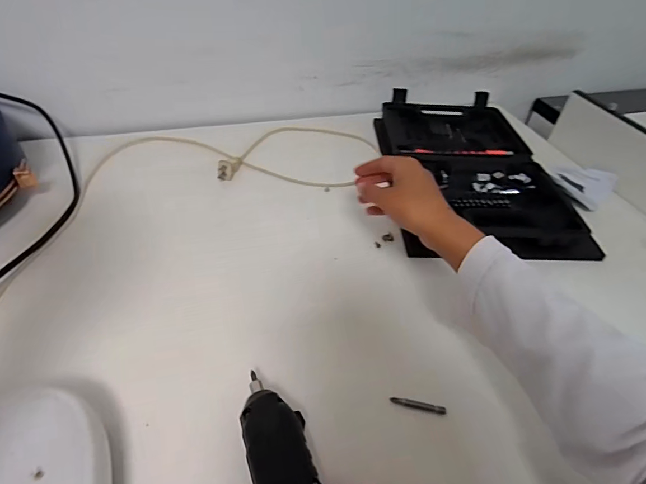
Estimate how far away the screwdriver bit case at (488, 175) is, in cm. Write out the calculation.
Opposite edges: (392, 90), (604, 256)
Actual size ≈ 40.2 cm
Size in pixels = √((604 − 392)² + (256 − 90)²) = 269 px
Focal length ≈ 400 px
Distance = focal length × actual size ÷ size in pixels = 400 × 40.2 ÷ 269 = 59.8 cm
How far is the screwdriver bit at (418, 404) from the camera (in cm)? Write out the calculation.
Opposite edges: (389, 399), (446, 411)
Actual size ≈ 5.1 cm
Size in pixels = √((446 − 389)² + (411 − 399)²) = 58 px
Distance = focal length × actual size ÷ size in pixels = 400 × 5.1 ÷ 58 = 35.2 cm
